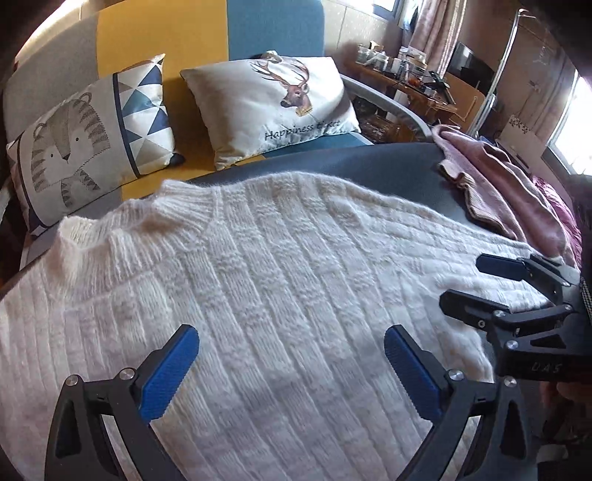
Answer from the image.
Question: I need to know: is the spot at pixel [248, 410] nearer the camera than the spot at pixel [458, 227] is?
Answer: yes

Question: How long would a straight line from the spot at pixel [344, 113] to the spot at pixel [248, 410] be?
Answer: approx. 77 cm

Question: How far from the camera would you say the spot at pixel [276, 190] is?
Answer: approx. 17 cm

Question: From the camera, how far is the spot at pixel [237, 321]?
Answer: approx. 12 cm

